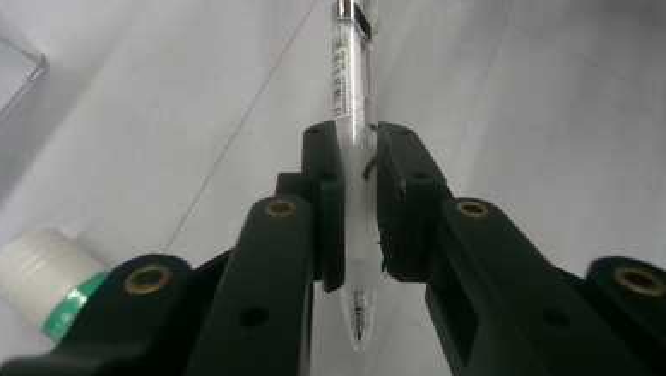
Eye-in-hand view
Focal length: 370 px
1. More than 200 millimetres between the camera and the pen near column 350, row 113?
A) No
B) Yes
A
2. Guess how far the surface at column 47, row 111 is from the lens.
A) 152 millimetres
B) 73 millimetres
A
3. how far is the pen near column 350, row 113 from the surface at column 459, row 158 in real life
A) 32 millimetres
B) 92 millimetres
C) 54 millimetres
B
